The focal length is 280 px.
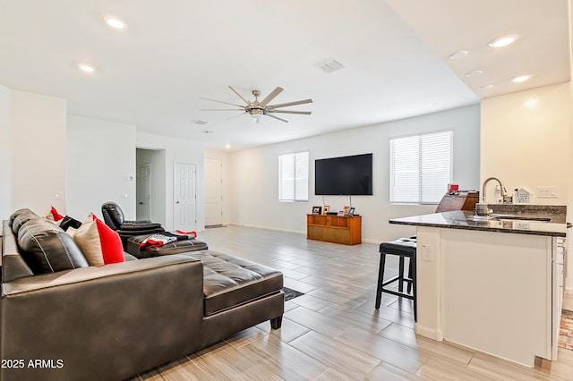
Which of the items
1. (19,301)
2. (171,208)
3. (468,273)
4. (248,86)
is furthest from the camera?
(171,208)

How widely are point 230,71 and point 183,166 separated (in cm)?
515

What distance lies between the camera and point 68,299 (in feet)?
4.59

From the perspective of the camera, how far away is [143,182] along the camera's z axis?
8.83 metres

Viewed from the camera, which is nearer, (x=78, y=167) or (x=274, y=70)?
(x=274, y=70)

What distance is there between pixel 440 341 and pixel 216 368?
1.66 m

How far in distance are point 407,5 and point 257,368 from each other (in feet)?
8.26

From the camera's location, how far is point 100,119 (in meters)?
5.97

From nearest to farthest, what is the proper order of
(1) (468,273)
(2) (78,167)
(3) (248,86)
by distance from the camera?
(1) (468,273) < (3) (248,86) < (2) (78,167)

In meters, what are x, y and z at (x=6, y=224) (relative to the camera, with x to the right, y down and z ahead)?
(-2.78, 0.33, 2.82)

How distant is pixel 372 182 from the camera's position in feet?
20.9

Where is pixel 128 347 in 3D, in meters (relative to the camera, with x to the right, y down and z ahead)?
(-0.89, 0.88, 1.59)

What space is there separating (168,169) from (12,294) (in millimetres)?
6856

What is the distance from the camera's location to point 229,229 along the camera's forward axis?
8.87 metres

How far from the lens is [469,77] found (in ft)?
9.59

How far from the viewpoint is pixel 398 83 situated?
390 cm

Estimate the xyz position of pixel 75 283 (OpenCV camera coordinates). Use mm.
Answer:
(-1066, 469, 1433)

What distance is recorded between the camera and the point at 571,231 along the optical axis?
313 centimetres

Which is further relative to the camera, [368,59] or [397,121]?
[397,121]

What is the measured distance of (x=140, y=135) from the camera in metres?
7.21

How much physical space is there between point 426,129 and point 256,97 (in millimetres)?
3476

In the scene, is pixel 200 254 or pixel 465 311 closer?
pixel 465 311

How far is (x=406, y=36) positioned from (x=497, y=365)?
2766mm
